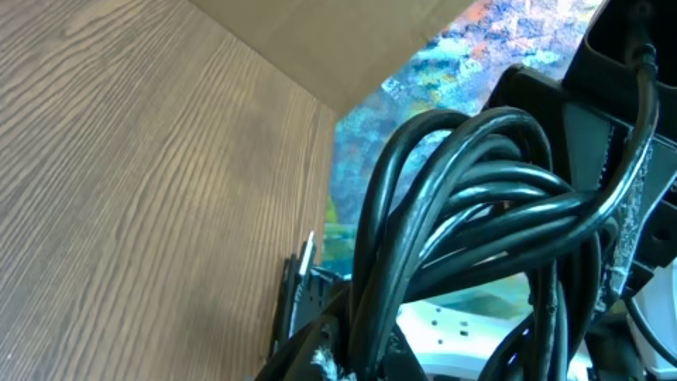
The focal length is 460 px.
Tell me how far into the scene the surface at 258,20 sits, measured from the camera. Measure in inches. 31.8
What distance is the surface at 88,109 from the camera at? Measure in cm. 53.9
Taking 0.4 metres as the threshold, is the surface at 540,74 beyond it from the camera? Nope.
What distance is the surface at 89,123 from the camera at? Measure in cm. 53.0
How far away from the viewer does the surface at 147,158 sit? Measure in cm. 55.9
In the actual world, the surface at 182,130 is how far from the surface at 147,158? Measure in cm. 7.8
